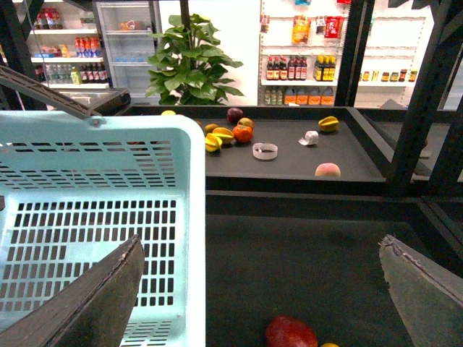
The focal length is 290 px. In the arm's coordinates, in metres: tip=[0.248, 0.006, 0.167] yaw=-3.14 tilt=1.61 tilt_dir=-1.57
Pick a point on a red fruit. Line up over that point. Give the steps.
Red fruit: at (291, 332)
Where the gripper would land: below the picture
Error right in the picture ≈ 0.078 m
Error up in the picture ≈ 0.219 m
Picture right, in the arm's axes = (cos(yaw), sin(yaw)) = (cos(-3.14), sin(-3.14)) = (-1.000, -0.002)
Picture up, in the arm's axes = (-sin(yaw), cos(yaw)) = (0.002, -1.000)
Move = error right × picture right + error up × picture up = 0.078 × (-1.000, -0.002) + 0.219 × (0.002, -1.000) = (-0.078, -0.219) m
New position = tip + move = (0.248, 0.006) + (-0.078, -0.219) = (0.170, -0.213) m
Length of the move = √((-0.078)² + (-0.219)²) = 0.232 m
Already lined up (within 0.02 m)? 0.232 ≥ 0.02, so no
